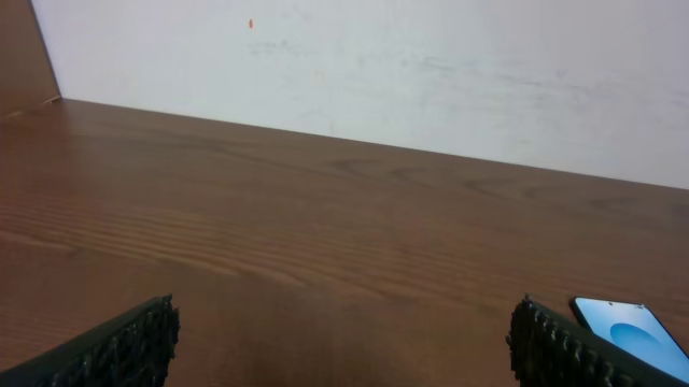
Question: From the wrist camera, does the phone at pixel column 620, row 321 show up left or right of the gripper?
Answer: Right

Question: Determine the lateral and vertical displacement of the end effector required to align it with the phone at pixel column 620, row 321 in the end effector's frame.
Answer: 25.2 centimeters right / 17.4 centimeters down

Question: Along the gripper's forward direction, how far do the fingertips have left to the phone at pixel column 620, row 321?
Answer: Approximately 16.4 centimeters

